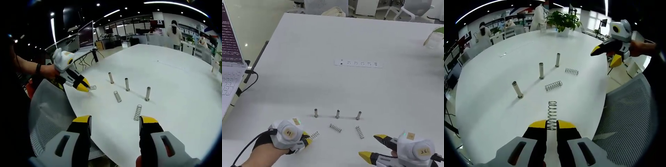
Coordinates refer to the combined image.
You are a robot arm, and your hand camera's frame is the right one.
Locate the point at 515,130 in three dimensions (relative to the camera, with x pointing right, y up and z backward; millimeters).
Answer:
(-88, -103, -136)

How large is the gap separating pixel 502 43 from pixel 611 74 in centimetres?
258.7

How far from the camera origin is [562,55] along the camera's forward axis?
1.183 ft

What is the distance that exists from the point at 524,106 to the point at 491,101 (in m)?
0.124

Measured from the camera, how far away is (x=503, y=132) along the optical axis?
4.92 inches

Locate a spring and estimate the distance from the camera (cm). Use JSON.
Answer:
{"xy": [552, 113], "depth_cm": 17.2}

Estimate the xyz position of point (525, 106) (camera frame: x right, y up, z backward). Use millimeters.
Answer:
(-71, -52, -178)

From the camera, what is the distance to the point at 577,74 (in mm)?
272

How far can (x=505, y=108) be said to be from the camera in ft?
0.548

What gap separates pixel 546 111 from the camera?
0.174 meters

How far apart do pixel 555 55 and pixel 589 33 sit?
337.3 centimetres

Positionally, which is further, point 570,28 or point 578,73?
point 570,28

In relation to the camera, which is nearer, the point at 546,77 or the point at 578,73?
the point at 546,77

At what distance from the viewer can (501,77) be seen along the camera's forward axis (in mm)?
239

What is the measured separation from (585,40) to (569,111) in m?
0.984

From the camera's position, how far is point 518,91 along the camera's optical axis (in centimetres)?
17.2

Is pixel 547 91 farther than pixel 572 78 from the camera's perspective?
No

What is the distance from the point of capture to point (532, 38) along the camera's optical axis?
1.917 feet
